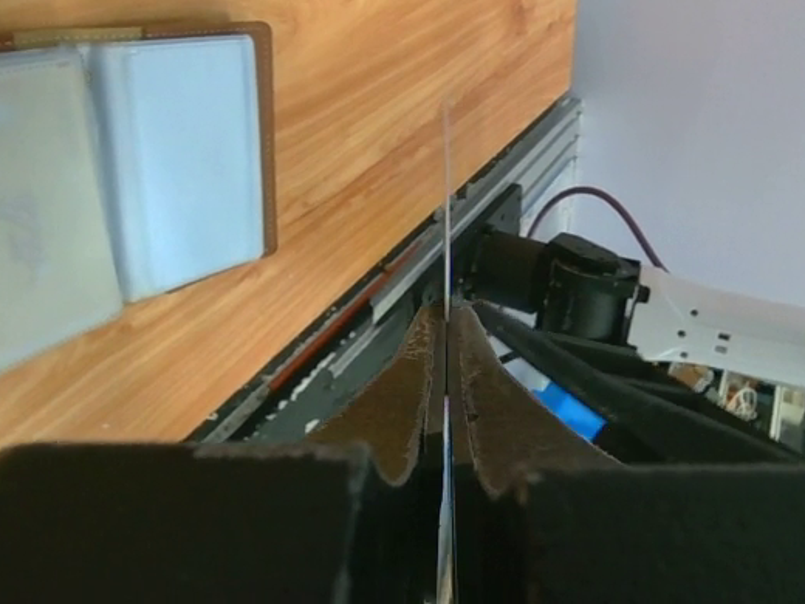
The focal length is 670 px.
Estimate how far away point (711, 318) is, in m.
0.486
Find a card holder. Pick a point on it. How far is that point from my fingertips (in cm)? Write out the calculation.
Where the fingertips would meet: pixel (447, 317), depth ≈ 14.9 cm
Card holder: pixel (110, 233), depth ≈ 23.5 cm
Ahead = object depth - fingertip depth = 23.5 - 14.9 = 8.6 cm
Right of the fingertips ≈ -12.0 cm
Down from the fingertips ≈ -2.0 cm
Total distance = √(ahead² + right² + down²) = √(8.6² + (-12.0)² + (-2.0)²) = 14.9 cm
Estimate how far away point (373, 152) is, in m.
0.406
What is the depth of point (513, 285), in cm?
54.8
